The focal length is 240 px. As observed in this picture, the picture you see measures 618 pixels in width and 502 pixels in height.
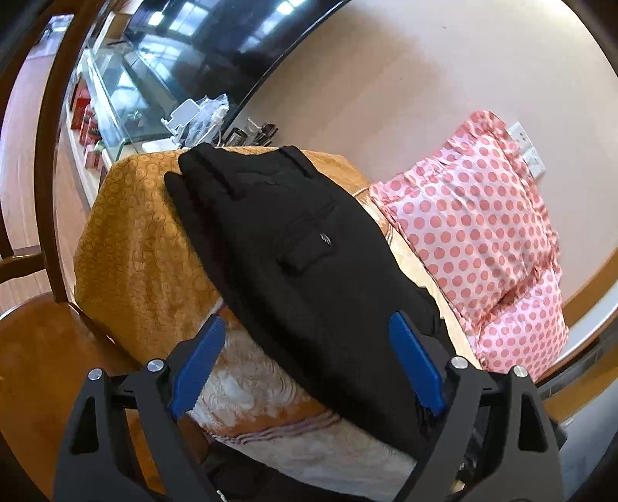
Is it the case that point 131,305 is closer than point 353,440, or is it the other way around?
point 353,440

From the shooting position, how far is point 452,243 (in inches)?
19.40

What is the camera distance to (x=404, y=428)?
12.4 cm

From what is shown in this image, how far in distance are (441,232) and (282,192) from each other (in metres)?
0.454

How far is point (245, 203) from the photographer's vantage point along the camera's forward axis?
5.56 inches

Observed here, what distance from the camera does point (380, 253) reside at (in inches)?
10.16

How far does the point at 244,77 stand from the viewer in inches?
19.94

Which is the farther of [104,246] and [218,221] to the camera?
[104,246]

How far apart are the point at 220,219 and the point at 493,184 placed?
62.6 cm

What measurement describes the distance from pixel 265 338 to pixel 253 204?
0.266 ft

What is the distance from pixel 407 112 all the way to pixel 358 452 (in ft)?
2.392

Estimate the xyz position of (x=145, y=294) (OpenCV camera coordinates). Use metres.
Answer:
(-0.143, 0.037, 0.169)

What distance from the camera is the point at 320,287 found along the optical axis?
0.153 metres

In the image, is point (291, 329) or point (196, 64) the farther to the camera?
point (196, 64)

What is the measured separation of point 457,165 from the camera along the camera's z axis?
1.597 ft

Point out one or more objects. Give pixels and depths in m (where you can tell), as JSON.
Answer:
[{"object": "gold patterned cloth", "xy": [138, 247], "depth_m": 0.145}, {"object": "pink polka-dot pillow", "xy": [475, 236], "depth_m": 0.479}, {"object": "glass cabinet", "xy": [115, 89]}]

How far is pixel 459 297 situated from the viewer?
0.509 meters

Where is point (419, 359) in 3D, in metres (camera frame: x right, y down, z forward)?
(0.042, 0.041, 0.076)
